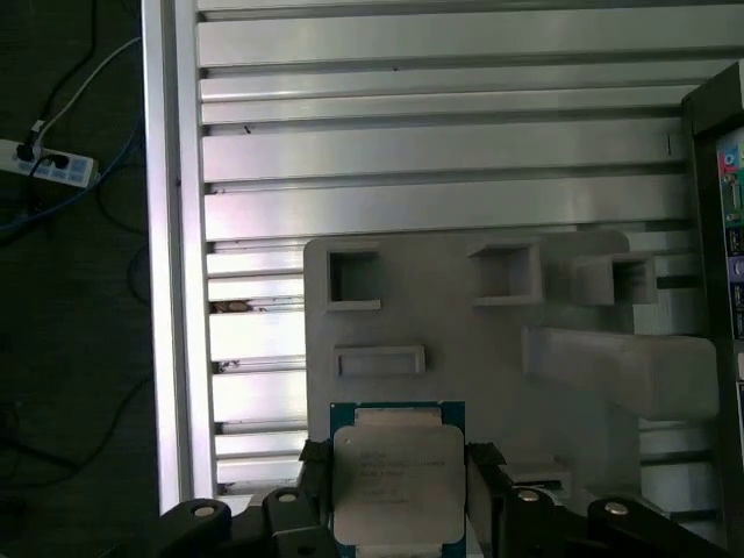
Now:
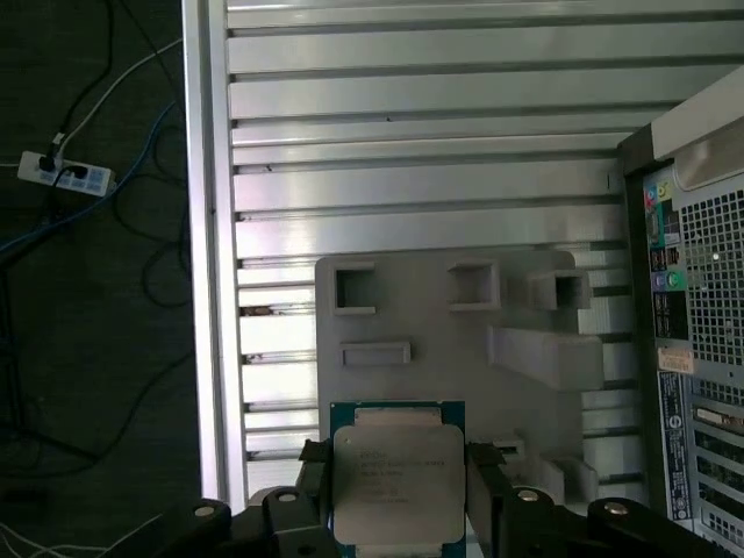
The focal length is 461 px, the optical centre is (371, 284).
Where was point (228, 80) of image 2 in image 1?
[196, 20]
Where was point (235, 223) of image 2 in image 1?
[204, 197]
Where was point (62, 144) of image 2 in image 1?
[41, 132]
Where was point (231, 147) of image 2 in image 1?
[200, 102]
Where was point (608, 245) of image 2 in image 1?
[669, 225]
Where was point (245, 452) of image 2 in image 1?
[216, 484]
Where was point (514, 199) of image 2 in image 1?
[552, 168]
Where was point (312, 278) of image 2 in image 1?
[300, 265]
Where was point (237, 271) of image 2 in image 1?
[207, 257]
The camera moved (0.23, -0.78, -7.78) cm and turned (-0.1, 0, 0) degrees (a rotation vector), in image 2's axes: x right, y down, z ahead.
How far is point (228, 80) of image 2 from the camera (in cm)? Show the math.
In image 1: (196, 20)
Lens distortion: small
With the camera's turn undone = (196, 20) rotated by (0.1, 0, 0) degrees = (196, 19)
Shift in y = 19 - 80 = -61 px
Pixels from centre = 19 - 284 = -265 px
Depth = (focal length · move down - pixels from centre · move ahead) / shift = (461 · (-0.78) - (-265) · (-7.78)) / (-61) = (-359.58 - 2061.7) / (-61) = -2421.28 / (-61) = 39.7 cm
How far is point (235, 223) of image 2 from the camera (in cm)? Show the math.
In image 1: (204, 197)
Lens distortion: small
With the camera's turn undone = (204, 197) rotated by (0.1, 0, 0) degrees = (204, 196)
Shift in x = 204 - 235 = -31 px
Pixels from centre = 204 - 371 = -167 px
Depth = (focal length · move right - pixels from centre · move ahead) / shift = (461 · 0.23 - (-167) · (-7.78)) / (-31) = (106.03 - 1299.26) / (-31) = -1193.23 / (-31) = 38.5 cm
